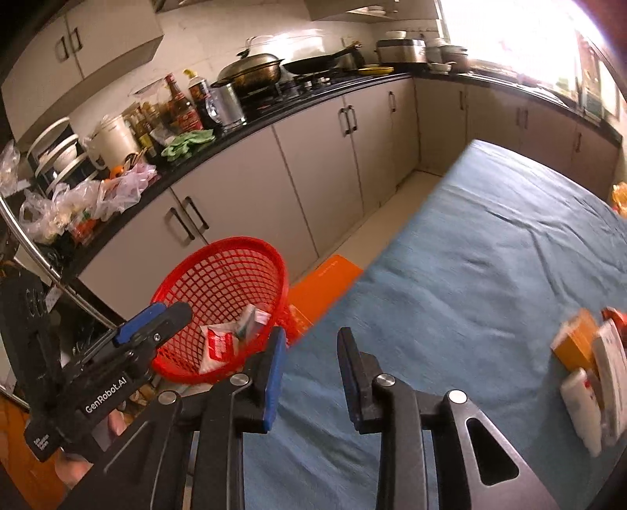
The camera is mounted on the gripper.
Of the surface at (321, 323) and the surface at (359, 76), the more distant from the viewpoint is the surface at (359, 76).
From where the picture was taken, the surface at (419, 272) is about 21.6 centimetres away.
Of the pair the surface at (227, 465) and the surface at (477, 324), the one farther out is the surface at (477, 324).
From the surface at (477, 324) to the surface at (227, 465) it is 20.9 centimetres.
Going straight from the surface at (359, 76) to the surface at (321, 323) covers 133.6 centimetres.
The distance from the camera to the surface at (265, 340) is 21.0 centimetres.
